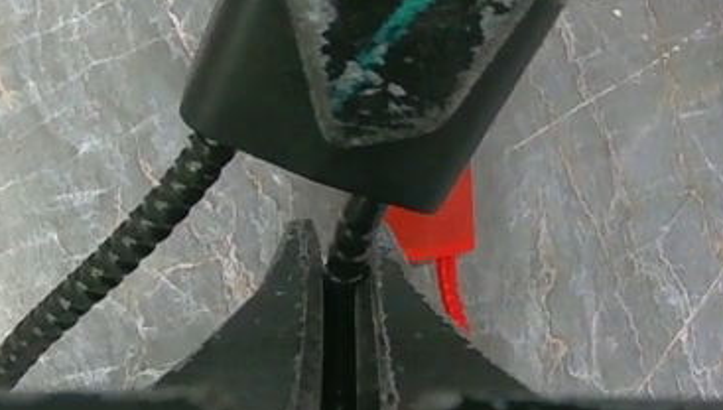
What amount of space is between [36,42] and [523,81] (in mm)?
140

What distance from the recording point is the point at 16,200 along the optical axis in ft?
0.72

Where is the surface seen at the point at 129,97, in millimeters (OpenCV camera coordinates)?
(-62, -29, 224)

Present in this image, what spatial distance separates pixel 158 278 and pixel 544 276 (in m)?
0.12

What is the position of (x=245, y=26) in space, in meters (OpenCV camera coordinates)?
(-0.012, -0.018, 0.084)

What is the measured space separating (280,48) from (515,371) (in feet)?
0.66

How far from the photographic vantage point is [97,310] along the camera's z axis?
0.23 metres

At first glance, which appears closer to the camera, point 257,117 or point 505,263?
point 257,117

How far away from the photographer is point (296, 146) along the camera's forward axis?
3.55 inches

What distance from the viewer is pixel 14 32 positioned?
0.703 ft

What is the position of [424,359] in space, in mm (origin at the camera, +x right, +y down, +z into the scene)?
(6, 15, 88)

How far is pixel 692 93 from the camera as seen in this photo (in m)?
0.28

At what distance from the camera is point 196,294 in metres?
0.23

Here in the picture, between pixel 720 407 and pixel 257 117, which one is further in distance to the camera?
pixel 257 117

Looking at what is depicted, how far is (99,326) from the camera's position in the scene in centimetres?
22.8

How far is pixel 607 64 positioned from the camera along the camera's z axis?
0.27 m

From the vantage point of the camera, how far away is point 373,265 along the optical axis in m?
0.12

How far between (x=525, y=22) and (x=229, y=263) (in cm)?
16.2

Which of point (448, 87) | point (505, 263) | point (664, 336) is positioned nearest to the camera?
point (448, 87)

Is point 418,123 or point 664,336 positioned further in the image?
point 664,336

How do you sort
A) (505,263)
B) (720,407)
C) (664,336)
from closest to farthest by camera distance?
(720,407), (505,263), (664,336)

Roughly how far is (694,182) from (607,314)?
0.05 meters

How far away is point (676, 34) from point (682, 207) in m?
0.06
